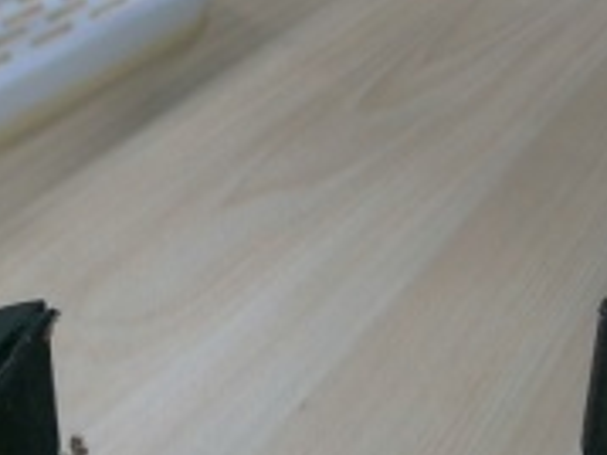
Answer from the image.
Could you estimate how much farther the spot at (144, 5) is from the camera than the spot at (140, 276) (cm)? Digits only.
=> 6.2
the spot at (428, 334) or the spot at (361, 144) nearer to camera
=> spot at (428, 334)
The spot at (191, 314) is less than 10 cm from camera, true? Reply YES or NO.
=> NO
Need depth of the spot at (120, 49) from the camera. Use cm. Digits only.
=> 29.5
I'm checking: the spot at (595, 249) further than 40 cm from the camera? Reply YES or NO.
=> NO
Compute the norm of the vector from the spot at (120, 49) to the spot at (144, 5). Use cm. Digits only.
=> 2.1
